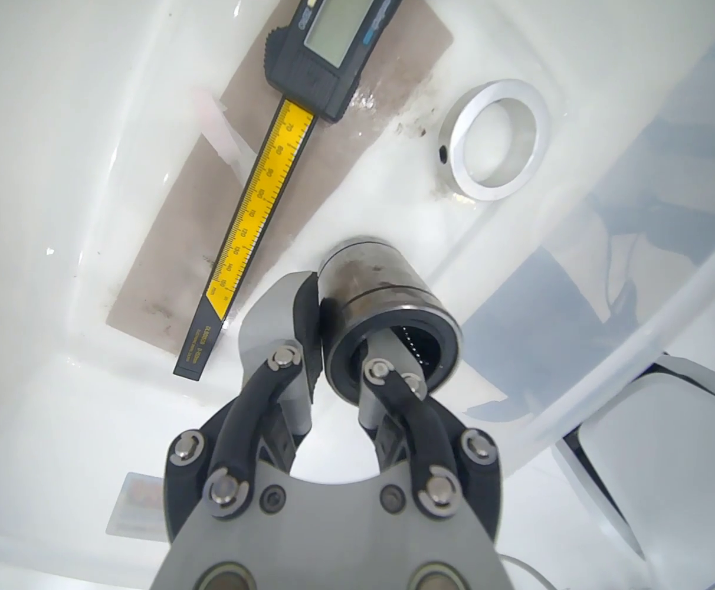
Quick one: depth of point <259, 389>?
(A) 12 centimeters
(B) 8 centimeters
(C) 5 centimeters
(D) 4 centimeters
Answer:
B
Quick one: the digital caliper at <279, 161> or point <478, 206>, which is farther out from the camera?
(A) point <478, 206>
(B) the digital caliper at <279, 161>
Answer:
A
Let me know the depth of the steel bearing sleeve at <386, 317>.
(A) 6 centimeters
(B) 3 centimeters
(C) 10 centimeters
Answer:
C
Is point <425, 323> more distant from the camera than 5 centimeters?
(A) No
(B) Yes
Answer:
B
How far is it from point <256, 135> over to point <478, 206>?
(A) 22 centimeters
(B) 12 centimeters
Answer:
B
